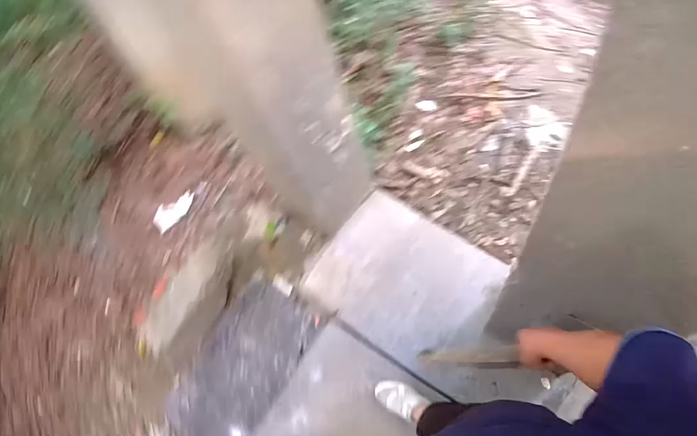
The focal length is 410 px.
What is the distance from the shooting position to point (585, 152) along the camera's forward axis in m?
0.337

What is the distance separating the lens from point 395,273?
1.480 metres

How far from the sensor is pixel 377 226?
156.7 centimetres

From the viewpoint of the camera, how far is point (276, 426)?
133.2cm

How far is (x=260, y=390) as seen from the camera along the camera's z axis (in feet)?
4.687

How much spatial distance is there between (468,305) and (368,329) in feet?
1.205

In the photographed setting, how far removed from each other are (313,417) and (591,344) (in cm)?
107.0

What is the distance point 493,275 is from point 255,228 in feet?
3.286

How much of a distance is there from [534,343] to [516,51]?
2.111 meters

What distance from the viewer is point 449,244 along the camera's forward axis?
1477 mm

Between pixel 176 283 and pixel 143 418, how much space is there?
2.194 feet

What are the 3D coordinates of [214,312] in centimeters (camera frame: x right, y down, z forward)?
(-55.7, 37.4, 156.2)

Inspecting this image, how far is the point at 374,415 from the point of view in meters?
1.227

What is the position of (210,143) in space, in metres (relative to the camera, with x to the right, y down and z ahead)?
(-0.690, -0.364, 1.903)

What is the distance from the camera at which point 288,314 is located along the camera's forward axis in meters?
1.535

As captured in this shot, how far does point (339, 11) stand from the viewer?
2.048 meters

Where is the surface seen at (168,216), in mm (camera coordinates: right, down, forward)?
(-878, -11, 1828)
